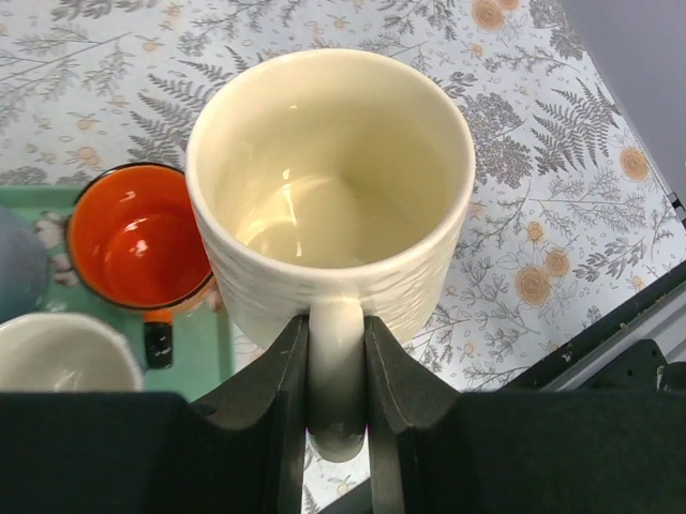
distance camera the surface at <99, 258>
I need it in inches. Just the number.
11.9
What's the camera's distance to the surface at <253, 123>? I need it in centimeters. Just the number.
16.6
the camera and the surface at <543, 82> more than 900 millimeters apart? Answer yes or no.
no
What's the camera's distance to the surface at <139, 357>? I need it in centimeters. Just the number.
32.8
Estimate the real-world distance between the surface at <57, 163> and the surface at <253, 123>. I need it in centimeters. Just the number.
25.8
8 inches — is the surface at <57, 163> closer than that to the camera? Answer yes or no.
no
